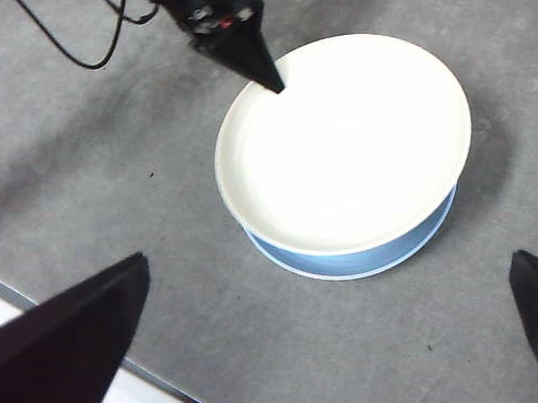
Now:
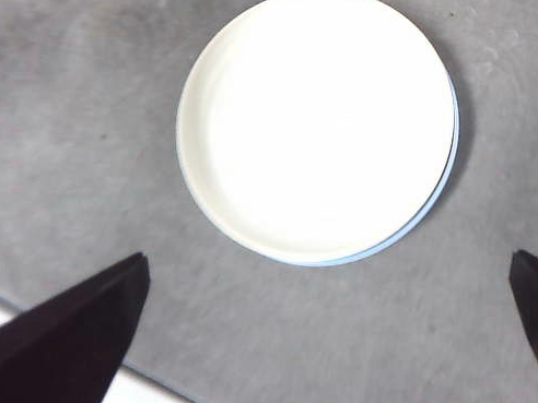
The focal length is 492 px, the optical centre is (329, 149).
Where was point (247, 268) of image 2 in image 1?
[267, 289]
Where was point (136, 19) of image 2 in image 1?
[192, 84]
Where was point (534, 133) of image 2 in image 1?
[519, 187]
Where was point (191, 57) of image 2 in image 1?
hidden
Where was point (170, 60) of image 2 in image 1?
[216, 116]
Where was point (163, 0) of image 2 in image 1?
[216, 71]
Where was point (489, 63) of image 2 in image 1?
[482, 131]
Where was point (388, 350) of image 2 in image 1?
[390, 365]
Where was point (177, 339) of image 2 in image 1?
[198, 350]
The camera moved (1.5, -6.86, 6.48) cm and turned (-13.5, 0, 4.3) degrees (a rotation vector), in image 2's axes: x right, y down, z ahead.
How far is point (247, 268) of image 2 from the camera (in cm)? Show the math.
In image 1: (267, 289)
Lens distortion: small
With the camera's turn undone = (267, 289) rotated by (13.5, 0, -4.3) degrees = (275, 174)
Disparity in y = 174 - 268 = -94 px
Pixels from centre = 174 - 149 = 25 px
Depth = (focal length * move down - pixels from centre * move ahead) / disparity = (492 * (-6.86) - 25 * 6.48) / (-94) = (-3375.12 - 162) / (-94) = -3537.12 / (-94) = 37.6 cm
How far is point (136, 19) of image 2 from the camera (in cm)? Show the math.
In image 1: (192, 84)
Lens distortion: small
With the camera's turn undone = (192, 84) rotated by (13.5, 0, -4.3) degrees = (175, -29)
Disparity in y = -29 - 19 = -48 px
Pixels from centre = -29 - 149 = -178 px
Depth = (focal length * move down - pixels from centre * move ahead) / disparity = (492 * (-6.86) - (-178) * 6.48) / (-48) = (-3375.12 - (-1153.44)) / (-48) = -2221.68 / (-48) = 46.3 cm
